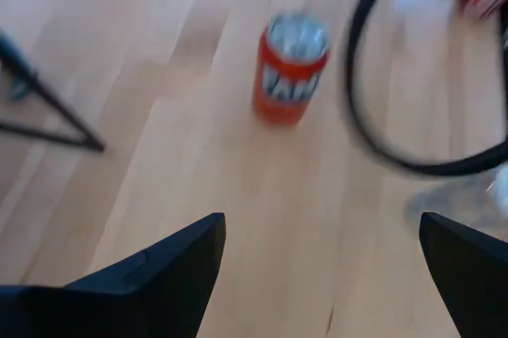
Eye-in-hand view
**What's the remaining forward stroke to the Coke can located at 293,38?**
7.4 inches.

**What is the lateral distance, with direction, from the gripper tips to the Coke can located at 293,38?**
Left 0.3 inches.

**In the end effector frame, what up/down move lines me up with the Coke can located at 293,38?**
Up 2.9 inches.

